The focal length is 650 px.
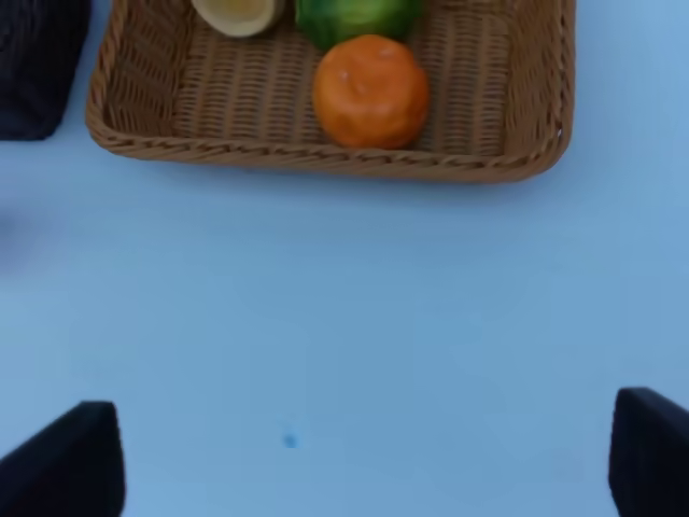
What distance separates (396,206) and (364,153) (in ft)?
0.22

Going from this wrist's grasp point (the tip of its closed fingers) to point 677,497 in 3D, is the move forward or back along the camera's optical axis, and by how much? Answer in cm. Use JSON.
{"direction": "back", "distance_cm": 2.3}

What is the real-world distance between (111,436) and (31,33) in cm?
35.8

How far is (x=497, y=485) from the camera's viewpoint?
37.2 cm

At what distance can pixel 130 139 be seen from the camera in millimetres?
399

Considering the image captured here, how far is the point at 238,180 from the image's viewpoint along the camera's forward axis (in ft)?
1.50

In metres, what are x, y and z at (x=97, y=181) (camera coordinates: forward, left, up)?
(0.467, 0.175, 0.058)

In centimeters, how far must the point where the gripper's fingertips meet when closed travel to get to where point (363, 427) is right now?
27.9

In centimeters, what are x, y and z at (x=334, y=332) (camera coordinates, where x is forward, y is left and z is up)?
(41.3, 0.6, -4.4)

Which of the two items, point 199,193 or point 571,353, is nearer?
point 571,353

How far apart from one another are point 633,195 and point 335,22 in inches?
8.87

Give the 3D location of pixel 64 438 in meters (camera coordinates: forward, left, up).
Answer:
(0.101, 0.043, -0.027)

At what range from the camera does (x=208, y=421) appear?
399mm

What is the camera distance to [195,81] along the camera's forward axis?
18.68 inches

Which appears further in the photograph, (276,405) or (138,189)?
(138,189)

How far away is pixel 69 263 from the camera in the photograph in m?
0.45

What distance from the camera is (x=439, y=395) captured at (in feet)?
1.29

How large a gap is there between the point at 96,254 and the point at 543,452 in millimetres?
314

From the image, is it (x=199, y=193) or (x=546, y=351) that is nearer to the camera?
(x=546, y=351)

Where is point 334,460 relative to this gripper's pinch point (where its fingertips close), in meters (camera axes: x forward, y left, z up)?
(0.265, 0.010, -0.086)

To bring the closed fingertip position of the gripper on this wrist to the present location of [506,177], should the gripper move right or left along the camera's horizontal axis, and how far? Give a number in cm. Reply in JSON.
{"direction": "right", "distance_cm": 9.1}

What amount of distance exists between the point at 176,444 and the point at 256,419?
0.05 metres

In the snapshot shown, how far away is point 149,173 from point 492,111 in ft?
0.81

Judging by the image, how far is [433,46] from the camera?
1.545 feet

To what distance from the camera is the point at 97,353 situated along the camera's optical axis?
421mm
